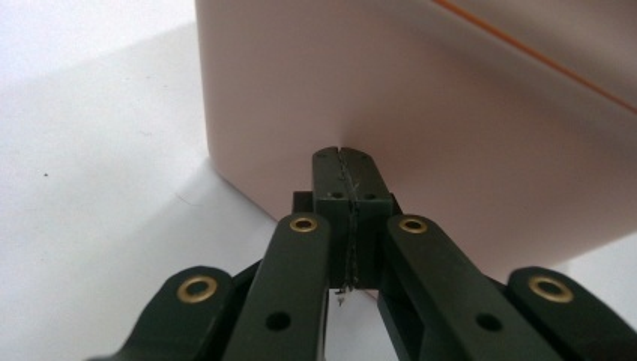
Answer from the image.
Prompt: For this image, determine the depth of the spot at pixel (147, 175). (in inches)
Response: roughly 6.7 in

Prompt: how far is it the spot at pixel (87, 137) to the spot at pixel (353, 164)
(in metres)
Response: roughly 0.157 m

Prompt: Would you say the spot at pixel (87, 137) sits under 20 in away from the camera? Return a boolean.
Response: true

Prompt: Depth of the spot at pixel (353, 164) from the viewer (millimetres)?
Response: roughly 98 mm

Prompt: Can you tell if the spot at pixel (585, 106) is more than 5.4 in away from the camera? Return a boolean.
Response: false

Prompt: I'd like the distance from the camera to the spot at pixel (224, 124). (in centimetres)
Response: roughly 15.0 cm

